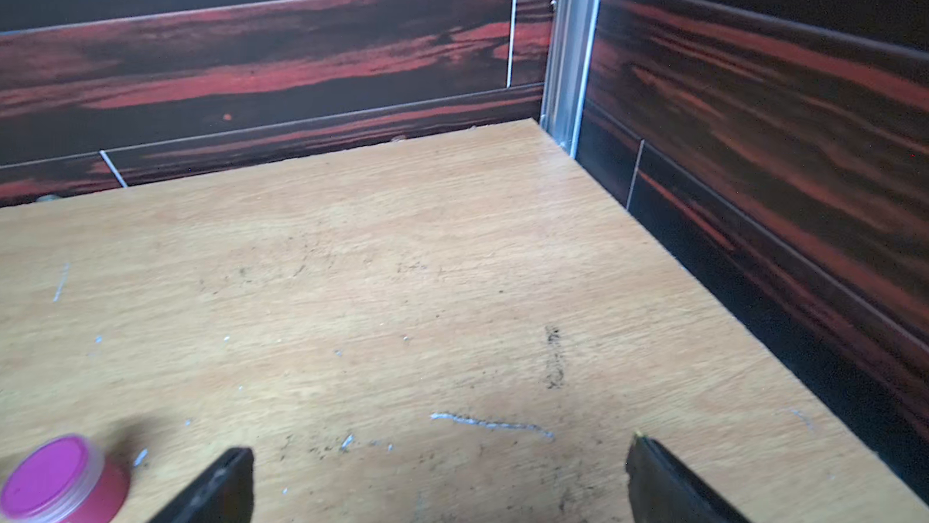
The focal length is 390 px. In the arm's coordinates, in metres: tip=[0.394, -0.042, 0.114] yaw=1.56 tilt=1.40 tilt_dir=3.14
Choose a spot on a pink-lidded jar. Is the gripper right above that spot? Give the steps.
Pink-lidded jar: pixel (64, 493)
Going straight down, the gripper lands: below the picture
Error right in the picture ≈ -0.162 m
Error up in the picture ≈ 0.027 m
Picture right, in the arm's axes = (cos(yaw), sin(yaw)) = (cos(1.56), sin(1.56)) = (0.011, 1.000)
Picture up, in the arm's axes = (-sin(yaw), cos(yaw)) = (-1.000, 0.011)
Move = error right × picture right + error up × picture up = -0.162 × (0.011, 1.000) + 0.027 × (-1.000, 0.011) = (-0.029, -0.162) m
Goal = tip + move = (0.394, -0.042) + (-0.029, -0.162) = (0.365, -0.204) m
Length of the move = √((-0.029)² + (-0.162)²) = 0.165 m
Lined up (within 0.02 m)? 0.165 ≥ 0.02, so no
